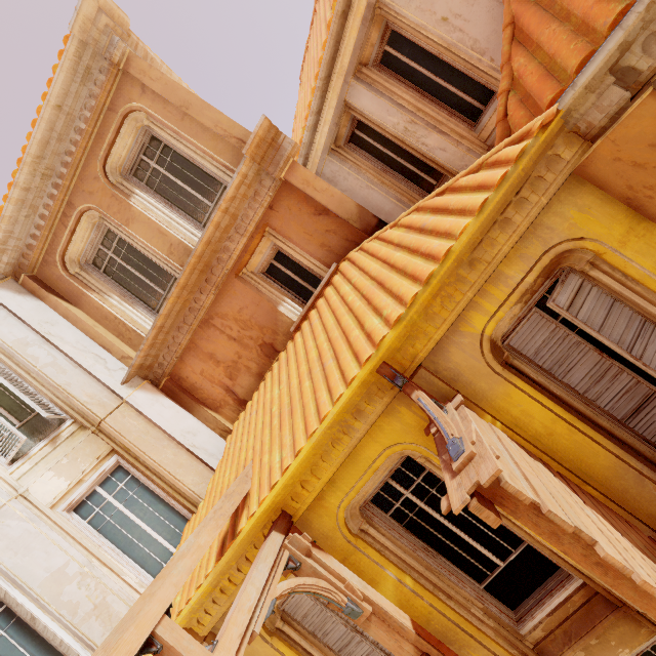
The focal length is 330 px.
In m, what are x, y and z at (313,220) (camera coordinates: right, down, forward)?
(-0.28, -2.02, 6.18)

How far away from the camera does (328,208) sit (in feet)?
19.6

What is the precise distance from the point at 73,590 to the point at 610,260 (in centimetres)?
857

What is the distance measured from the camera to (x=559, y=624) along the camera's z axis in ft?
14.2

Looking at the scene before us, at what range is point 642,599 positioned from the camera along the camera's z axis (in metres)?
2.42

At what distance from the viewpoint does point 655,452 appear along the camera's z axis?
3.86 metres

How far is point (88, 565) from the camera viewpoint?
17.3 ft

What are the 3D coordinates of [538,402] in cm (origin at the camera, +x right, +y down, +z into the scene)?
(241, 85, 376)

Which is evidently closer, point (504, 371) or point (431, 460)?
point (504, 371)

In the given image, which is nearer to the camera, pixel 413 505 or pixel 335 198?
pixel 413 505

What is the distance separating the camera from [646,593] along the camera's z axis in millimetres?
2410

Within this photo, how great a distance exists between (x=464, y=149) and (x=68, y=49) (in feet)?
24.7

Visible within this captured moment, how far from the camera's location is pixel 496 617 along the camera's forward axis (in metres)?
4.47

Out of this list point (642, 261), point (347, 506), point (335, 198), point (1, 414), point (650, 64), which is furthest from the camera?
point (1, 414)

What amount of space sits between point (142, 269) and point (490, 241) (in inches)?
278

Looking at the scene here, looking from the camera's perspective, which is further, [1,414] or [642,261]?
[1,414]

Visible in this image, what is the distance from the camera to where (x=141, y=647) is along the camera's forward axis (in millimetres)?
2533

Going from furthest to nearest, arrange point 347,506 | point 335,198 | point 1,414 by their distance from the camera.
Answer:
point 1,414 > point 335,198 > point 347,506

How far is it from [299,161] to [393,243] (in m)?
4.92

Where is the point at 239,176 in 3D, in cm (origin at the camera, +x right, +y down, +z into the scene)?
(-156, -266, 577)

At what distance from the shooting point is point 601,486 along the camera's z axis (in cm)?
377

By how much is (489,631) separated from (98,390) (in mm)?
7699

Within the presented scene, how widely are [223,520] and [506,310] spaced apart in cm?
402
